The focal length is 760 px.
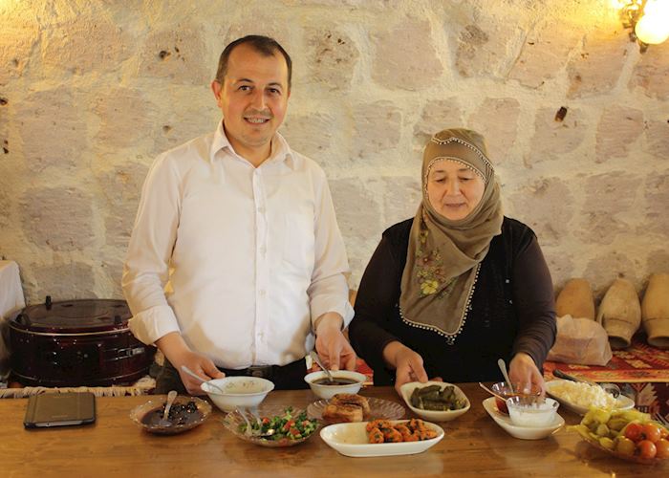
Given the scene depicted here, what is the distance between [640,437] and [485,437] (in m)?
0.34

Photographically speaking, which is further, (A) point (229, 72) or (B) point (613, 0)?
(B) point (613, 0)

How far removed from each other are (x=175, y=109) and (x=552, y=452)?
8.42 feet

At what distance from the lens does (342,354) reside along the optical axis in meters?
2.15

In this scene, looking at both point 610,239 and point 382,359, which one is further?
point 610,239

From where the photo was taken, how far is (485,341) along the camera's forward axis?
2307 millimetres

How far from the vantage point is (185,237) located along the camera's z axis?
2133mm

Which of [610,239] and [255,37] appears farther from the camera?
[610,239]

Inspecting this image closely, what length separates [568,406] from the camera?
192cm

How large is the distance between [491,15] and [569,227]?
1.16 m

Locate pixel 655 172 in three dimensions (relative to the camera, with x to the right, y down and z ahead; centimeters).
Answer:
(170, -35, 401)

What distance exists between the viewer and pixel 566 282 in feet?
13.3

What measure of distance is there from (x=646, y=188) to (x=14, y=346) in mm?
3202

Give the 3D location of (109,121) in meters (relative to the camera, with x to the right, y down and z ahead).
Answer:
(-1.07, -0.56, 3.59)

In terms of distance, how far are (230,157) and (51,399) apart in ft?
2.68

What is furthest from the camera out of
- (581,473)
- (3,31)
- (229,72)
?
(3,31)

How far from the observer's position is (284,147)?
2.25 meters

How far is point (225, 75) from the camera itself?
2180mm

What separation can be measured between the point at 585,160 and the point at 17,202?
9.36 feet

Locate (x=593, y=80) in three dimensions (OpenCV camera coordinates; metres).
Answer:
(1.33, -0.81, 3.89)

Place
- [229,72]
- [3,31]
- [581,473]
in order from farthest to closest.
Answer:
[3,31] > [229,72] > [581,473]

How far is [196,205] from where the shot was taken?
2127mm

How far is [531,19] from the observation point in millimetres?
3801
